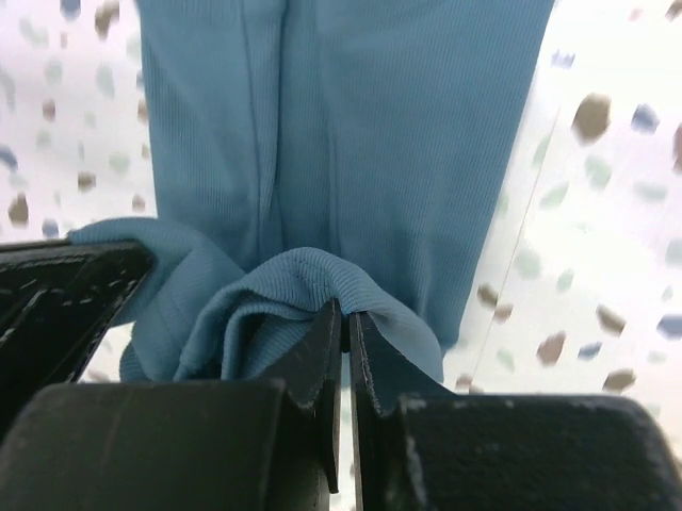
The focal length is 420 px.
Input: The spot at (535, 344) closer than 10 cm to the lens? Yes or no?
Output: No.
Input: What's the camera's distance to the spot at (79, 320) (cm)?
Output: About 13.4 cm.
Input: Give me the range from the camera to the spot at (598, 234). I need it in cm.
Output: About 19.9 cm.
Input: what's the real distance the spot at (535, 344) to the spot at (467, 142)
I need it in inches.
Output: About 4.6 in.
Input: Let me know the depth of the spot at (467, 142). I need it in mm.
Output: About 190 mm.
